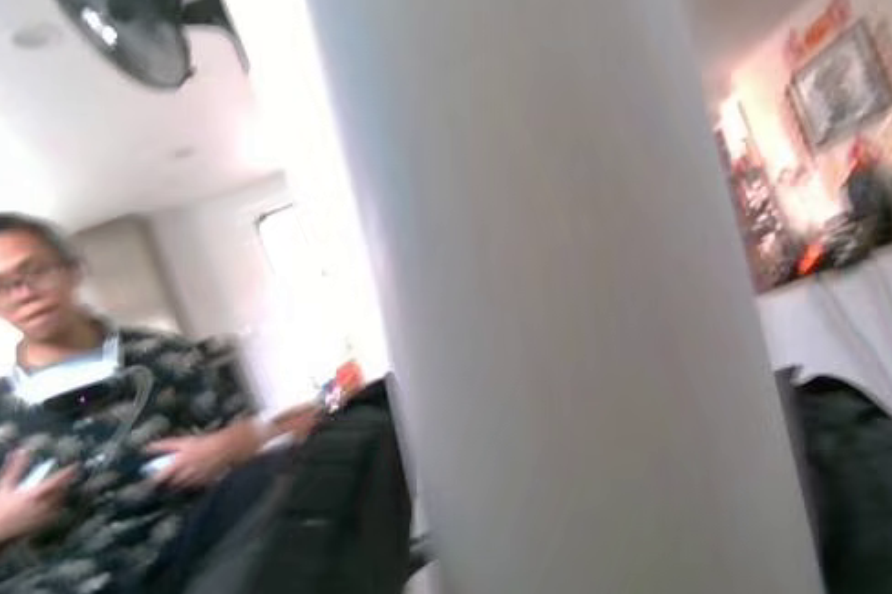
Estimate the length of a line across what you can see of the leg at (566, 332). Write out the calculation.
Physical span ≈ 3.2 cm
Endpoints: (395, 370), (750, 293)
Span in pixels = √((750 - 395)² + (370 - 293)²) = 363 px
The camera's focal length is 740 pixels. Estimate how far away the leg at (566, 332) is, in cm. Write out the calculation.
Depth = focal length × physical span / span in pixels = 740 × 3.2 / 363 = 6.5 cm
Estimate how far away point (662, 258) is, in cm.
6.1
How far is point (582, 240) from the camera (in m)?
0.062
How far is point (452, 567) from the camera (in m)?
0.069
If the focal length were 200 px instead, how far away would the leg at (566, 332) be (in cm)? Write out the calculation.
Depth = focal length × physical span / span in pixels = 200 × 3.2 / 363 = 1.8 cm
